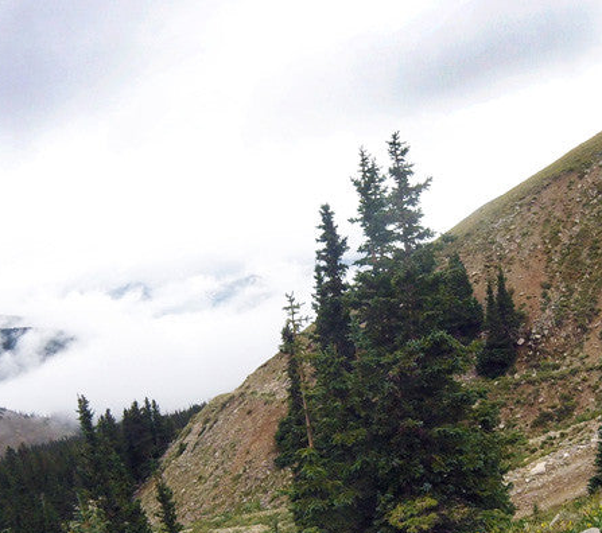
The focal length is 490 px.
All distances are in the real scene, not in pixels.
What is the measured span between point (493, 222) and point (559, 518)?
201ft

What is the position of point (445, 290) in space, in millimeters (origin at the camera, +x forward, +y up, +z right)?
(18132, -902, 5304)

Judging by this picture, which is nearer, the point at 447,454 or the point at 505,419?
the point at 447,454

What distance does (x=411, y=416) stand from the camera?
52.6ft

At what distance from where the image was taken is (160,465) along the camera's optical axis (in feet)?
242

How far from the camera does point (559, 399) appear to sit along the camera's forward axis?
1529 inches

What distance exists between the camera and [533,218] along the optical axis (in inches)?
2460

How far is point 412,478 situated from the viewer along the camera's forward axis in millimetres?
15294

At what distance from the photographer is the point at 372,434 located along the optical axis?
16.3 meters

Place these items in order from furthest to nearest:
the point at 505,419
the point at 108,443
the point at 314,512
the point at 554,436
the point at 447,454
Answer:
the point at 108,443 > the point at 505,419 > the point at 554,436 > the point at 314,512 > the point at 447,454

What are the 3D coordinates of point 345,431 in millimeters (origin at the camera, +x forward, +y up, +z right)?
(17017, -5820, 1549)

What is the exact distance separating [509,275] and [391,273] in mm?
41595

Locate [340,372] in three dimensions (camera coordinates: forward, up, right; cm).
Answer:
(1962, -430, 156)

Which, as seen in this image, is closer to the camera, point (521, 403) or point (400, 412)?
point (400, 412)

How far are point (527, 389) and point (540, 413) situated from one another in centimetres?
324

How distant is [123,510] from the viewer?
43.3 meters

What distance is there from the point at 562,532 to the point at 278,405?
4993 cm

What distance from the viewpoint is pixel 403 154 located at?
38771 millimetres

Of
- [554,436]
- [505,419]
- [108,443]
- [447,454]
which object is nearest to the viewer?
[447,454]

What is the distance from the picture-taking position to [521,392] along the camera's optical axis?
41359 millimetres

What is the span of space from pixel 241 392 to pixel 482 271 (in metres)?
35.4

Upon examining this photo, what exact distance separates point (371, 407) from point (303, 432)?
12.7 metres

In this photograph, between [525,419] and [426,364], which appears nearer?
[426,364]
